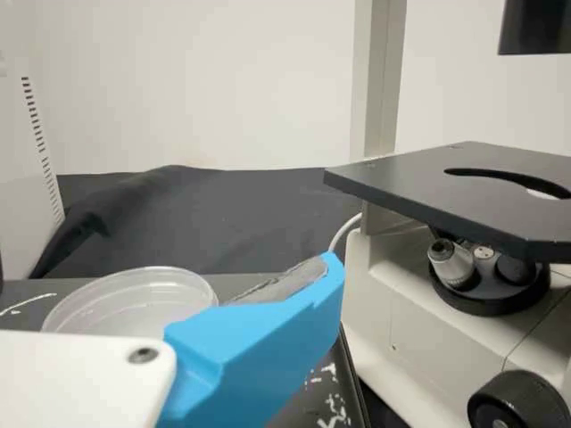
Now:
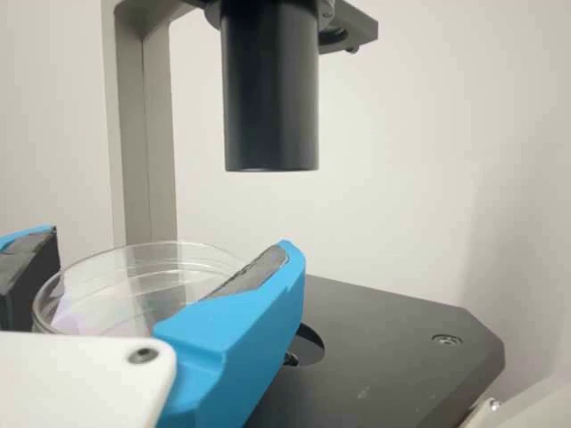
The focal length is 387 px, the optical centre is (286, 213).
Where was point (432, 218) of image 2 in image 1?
out of view
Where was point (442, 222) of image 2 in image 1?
out of view
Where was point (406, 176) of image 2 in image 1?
out of view
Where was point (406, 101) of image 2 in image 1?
out of view
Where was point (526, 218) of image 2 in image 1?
out of view
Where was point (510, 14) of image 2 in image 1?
out of view
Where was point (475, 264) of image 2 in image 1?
out of view
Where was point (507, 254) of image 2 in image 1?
out of view
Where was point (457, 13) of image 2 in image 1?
out of view
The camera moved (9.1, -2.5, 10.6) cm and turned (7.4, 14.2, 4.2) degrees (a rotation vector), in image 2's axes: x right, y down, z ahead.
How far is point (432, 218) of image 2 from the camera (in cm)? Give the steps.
Same point in image 1: out of view, so can't triangulate
Depth by eye ≈ 39.4 cm
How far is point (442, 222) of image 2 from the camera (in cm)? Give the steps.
Same point in image 1: out of view, so can't triangulate
Depth by eye ≈ 38.8 cm
